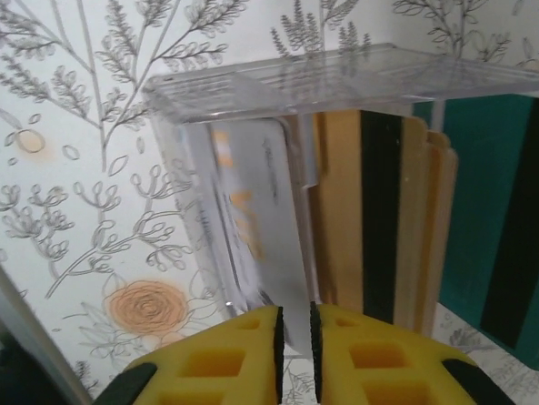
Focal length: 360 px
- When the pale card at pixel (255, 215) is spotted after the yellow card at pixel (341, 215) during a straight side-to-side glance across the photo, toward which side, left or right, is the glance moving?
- Left.
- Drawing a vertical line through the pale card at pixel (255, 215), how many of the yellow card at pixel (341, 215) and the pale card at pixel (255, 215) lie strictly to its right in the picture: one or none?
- One.
